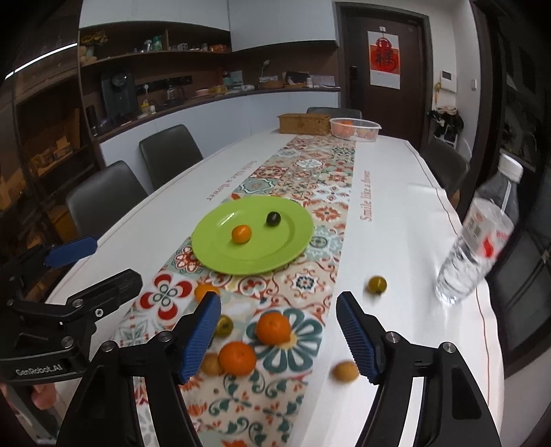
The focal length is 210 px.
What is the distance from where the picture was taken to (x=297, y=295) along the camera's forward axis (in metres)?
0.281

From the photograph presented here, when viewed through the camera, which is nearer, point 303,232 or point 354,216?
point 303,232

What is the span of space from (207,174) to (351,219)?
1.604 feet

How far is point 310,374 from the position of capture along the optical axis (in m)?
0.197

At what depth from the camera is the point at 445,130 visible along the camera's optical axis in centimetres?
129.8

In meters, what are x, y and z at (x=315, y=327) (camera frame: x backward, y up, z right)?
(-0.243, -0.112, 0.045)

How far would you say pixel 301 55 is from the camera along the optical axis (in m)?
1.541

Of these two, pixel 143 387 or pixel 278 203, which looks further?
pixel 278 203

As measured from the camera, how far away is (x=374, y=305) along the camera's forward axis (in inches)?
10.10

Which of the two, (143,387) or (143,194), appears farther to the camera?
(143,194)

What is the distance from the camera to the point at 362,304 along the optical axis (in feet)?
0.854

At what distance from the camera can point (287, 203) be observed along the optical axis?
428mm

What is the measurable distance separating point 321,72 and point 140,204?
2055mm

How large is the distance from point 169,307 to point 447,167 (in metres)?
0.823

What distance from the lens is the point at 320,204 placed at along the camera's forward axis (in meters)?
0.454

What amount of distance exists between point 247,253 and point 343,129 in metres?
0.818

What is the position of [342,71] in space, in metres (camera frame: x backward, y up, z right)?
(-1.539, 1.620, 0.625)

